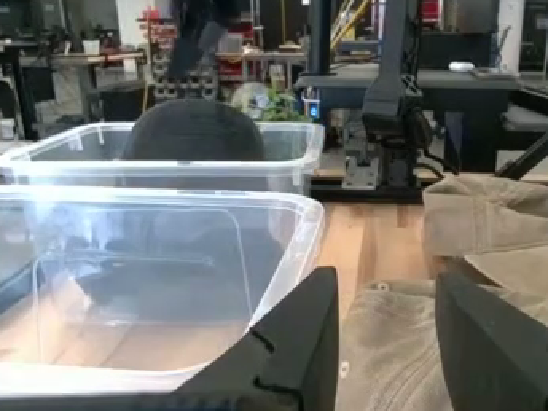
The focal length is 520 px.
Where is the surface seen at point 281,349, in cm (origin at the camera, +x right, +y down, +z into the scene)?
(0.1, 2.0, 7.1)

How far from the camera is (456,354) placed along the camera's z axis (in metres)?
0.088

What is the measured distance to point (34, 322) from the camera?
417mm

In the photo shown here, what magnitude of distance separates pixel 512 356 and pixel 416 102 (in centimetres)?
65.2

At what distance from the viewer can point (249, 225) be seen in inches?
13.95

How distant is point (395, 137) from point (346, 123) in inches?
4.74

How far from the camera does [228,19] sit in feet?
1.555

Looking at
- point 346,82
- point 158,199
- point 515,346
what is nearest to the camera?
point 515,346

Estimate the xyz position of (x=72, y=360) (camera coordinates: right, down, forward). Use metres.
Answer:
(-0.135, 0.106, 0.373)

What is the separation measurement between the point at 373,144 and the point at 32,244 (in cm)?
45.7

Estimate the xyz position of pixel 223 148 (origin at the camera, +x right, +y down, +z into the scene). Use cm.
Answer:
(-4.4, -5.2, 48.7)

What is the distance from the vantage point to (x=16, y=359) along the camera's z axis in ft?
1.243

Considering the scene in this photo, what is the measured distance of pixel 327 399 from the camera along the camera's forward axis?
0.280 feet

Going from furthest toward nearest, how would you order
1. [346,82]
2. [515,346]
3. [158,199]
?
[346,82]
[158,199]
[515,346]

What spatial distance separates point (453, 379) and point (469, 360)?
0.034 feet

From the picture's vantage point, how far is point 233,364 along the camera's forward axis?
6.8cm

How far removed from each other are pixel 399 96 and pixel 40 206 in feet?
1.475

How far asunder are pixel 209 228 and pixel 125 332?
10.9 cm

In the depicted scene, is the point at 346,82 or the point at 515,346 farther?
the point at 346,82

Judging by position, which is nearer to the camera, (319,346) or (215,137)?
(319,346)

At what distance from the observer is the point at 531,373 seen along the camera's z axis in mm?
62

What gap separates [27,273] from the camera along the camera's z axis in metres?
0.422
